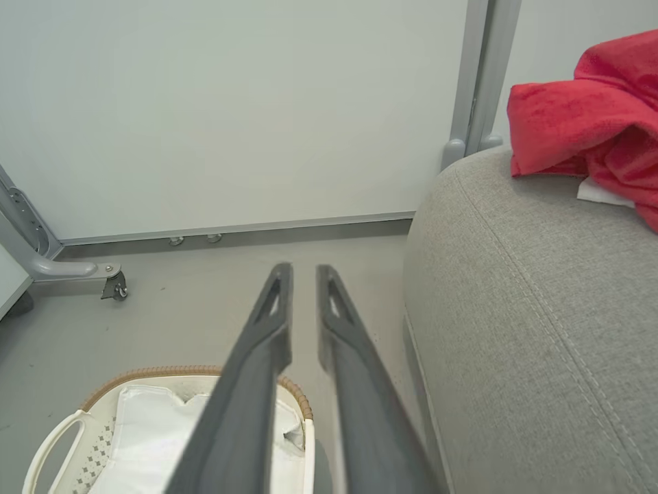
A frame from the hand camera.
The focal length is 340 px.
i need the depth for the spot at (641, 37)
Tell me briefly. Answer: 26.7 cm from the camera.
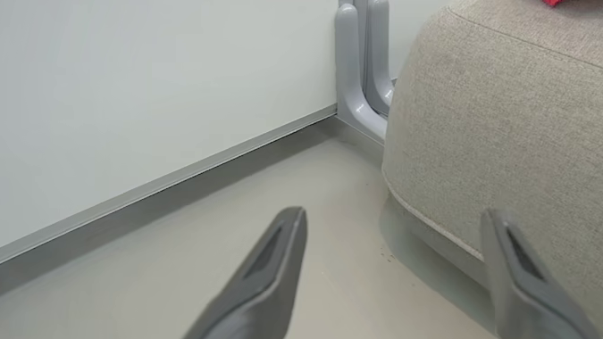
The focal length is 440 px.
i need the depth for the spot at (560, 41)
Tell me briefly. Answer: 34.3 cm from the camera.
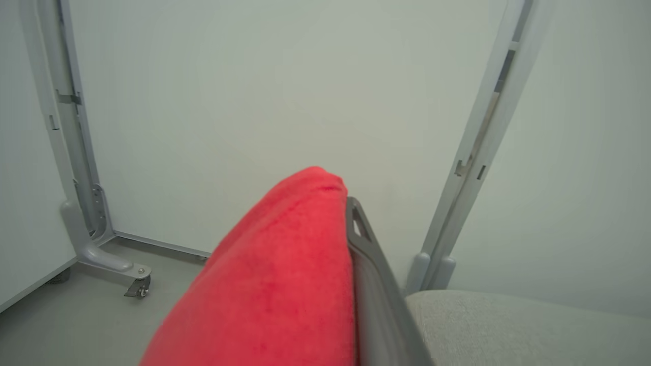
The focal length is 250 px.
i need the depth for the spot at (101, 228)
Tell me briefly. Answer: 80.6 cm from the camera.
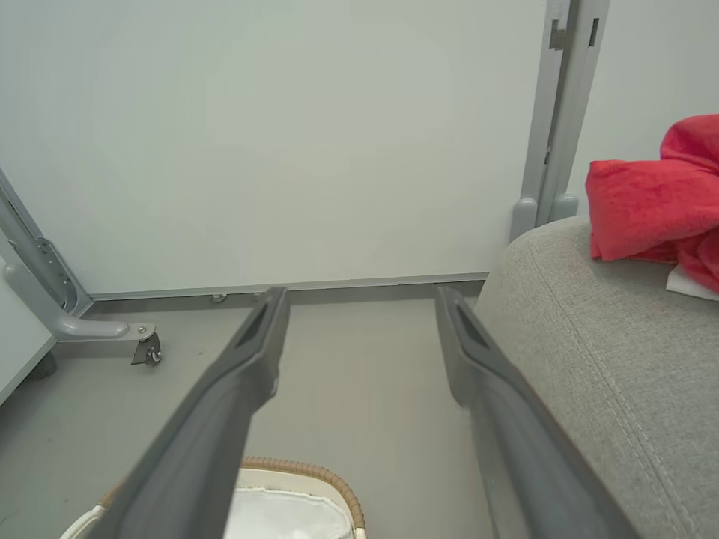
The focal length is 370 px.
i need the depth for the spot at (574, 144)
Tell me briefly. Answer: 62.0 cm from the camera.
